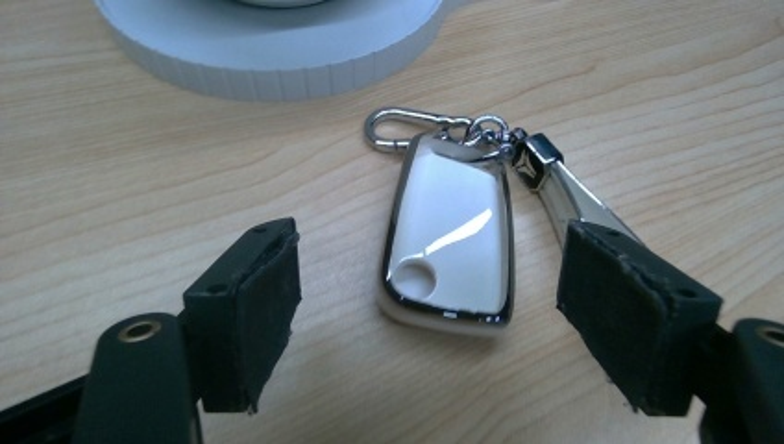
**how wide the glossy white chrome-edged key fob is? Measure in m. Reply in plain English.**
A gripper closing on the glossy white chrome-edged key fob needs an opening of about 0.039 meters.

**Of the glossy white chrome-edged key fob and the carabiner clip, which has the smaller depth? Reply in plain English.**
For the glossy white chrome-edged key fob versus the carabiner clip, closer to the camera is the glossy white chrome-edged key fob.

